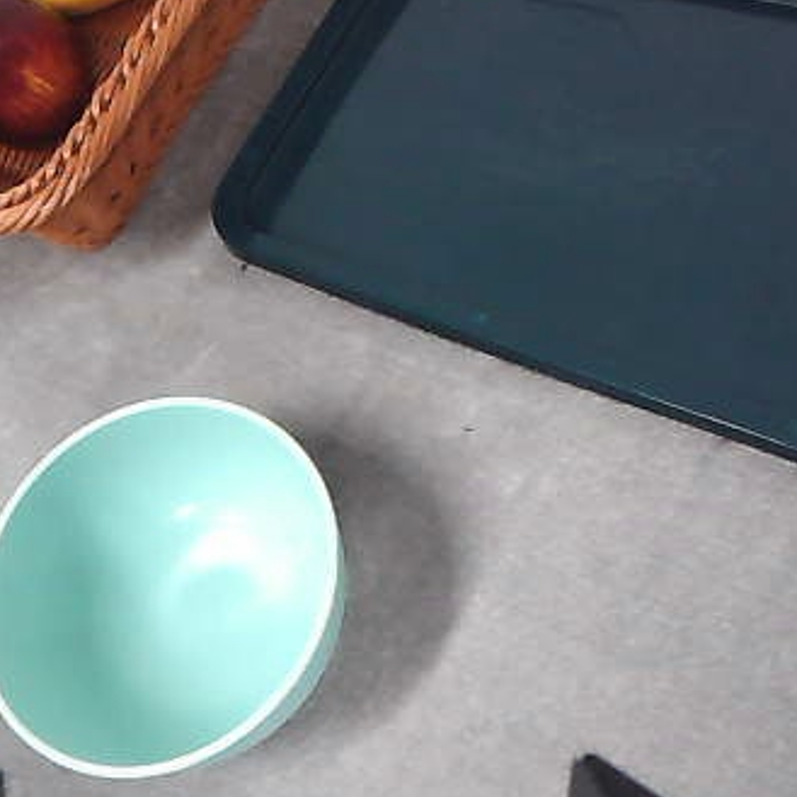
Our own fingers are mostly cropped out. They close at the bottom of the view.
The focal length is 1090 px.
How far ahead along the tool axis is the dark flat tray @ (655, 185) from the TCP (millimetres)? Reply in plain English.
Measured along the approach axis, the fingertips are short of the dark flat tray @ (655, 185) by 287 mm.
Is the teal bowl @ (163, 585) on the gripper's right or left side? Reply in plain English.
For alignment with the teal bowl @ (163, 585), the direction of travel is left.
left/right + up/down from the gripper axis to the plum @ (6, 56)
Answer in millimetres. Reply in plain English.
The in-plane displacement from the gripper axis to the plum @ (6, 56) amounts to 109 mm left and 90 mm up.
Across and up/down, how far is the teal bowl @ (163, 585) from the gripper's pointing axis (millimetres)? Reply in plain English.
The alignment correction needed for the teal bowl @ (163, 585) in the end effector's frame is 43 mm left and 82 mm down.
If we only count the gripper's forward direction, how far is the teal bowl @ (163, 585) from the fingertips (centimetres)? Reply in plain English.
Along the tool axis, the teal bowl @ (163, 585) sits beyond the tool tip by 24.2 cm.
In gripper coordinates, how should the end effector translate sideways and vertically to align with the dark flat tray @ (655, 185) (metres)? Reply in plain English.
The in-plane displacement from the gripper axis to the dark flat tray @ (655, 185) amounts to 0.126 m right and 0.047 m up.
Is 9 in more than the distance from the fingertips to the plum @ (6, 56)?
nope
